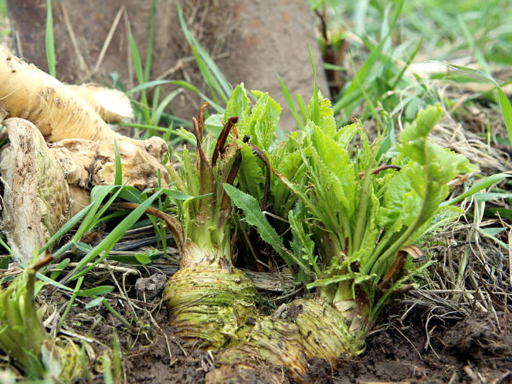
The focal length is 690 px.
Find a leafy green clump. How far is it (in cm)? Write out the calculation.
Pixel: (362, 202)
Edge pixels: (337, 302), (422, 110)
Apparent size = √((422 − 337)² + (302 − 110)²) = 210 px
True size ≈ 13.5 cm
Distance = focal length × true size ÷ apparent size = 690 × 13.5 ÷ 210 = 44.4 cm
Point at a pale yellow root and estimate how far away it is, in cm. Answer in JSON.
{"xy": [25, 91], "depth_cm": 55.0}
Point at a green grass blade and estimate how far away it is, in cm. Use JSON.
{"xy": [505, 111], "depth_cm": 55.1}
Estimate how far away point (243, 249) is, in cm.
52.2
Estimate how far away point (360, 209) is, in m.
0.437
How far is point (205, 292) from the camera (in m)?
0.459
